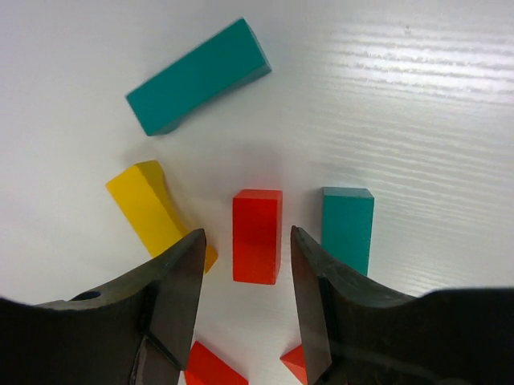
If a level laser beam moves downward across the image from its top, which of the red block at pixel (255,208) or the teal block at pixel (230,60) does it cross first?
The teal block.
Ranking the objects by how close they appear to the image's bottom edge, closest first, does the teal block at pixel (230,60) rank above the red block at pixel (255,208)?
No.
